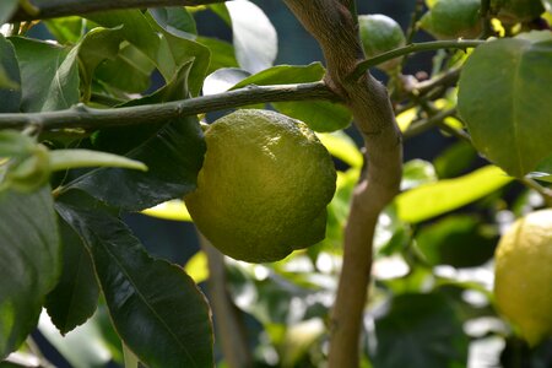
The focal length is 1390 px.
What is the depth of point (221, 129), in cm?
70.1
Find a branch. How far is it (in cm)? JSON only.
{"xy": [411, 50], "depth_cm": 62.6}
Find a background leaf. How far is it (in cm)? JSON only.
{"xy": [72, 285], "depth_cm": 70.0}
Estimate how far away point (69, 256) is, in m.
0.703
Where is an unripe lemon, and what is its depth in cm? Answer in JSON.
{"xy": [261, 187], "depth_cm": 68.1}
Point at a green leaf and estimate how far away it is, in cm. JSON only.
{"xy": [155, 152], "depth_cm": 66.2}
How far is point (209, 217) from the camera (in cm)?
69.3
